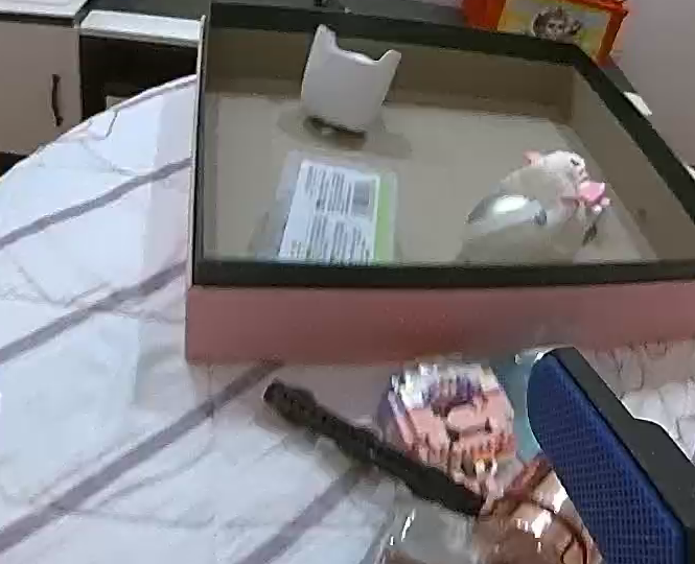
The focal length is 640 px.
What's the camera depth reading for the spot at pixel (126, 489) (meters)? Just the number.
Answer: 0.215
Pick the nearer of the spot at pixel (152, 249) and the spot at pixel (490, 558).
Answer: spot at pixel (490, 558)
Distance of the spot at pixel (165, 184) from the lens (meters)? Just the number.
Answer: 0.333
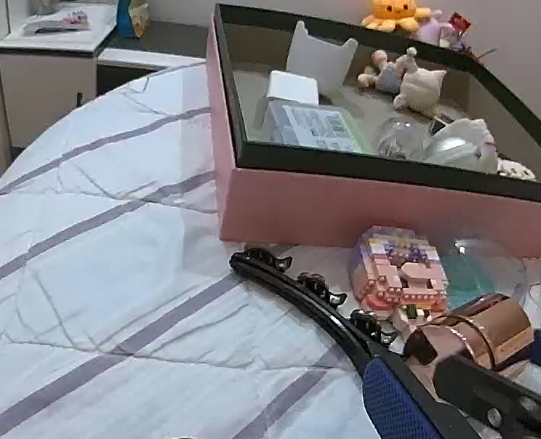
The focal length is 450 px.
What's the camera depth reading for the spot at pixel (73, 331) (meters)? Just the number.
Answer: 0.168
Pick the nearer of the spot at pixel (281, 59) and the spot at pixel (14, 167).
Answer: spot at pixel (14, 167)
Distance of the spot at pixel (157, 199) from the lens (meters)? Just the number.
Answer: 0.240
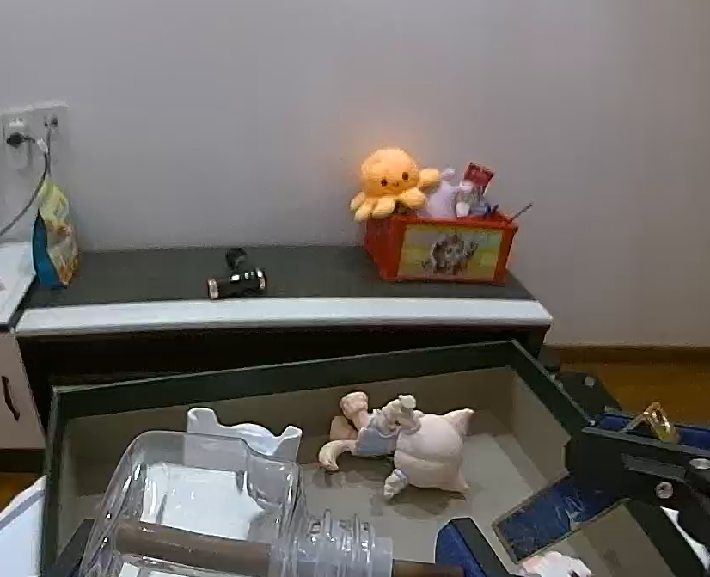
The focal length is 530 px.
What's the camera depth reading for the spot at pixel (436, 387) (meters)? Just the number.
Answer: 0.321
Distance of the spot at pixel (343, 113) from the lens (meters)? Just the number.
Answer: 1.241
